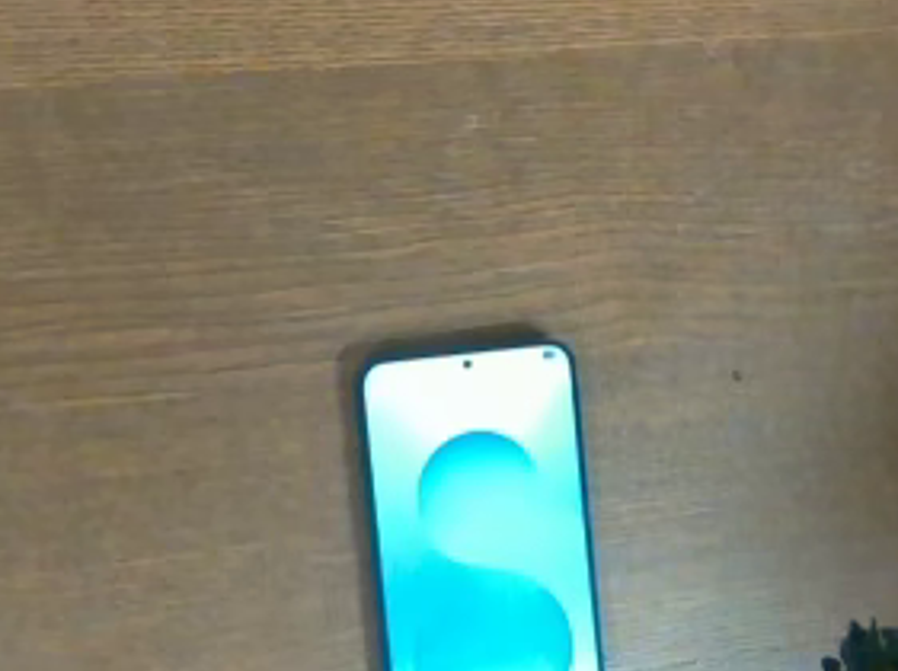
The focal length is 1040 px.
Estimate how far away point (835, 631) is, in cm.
38.4
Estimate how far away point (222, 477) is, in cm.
34.8
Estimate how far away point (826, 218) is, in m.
0.388
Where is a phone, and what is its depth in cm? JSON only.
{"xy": [474, 429], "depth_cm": 35.2}
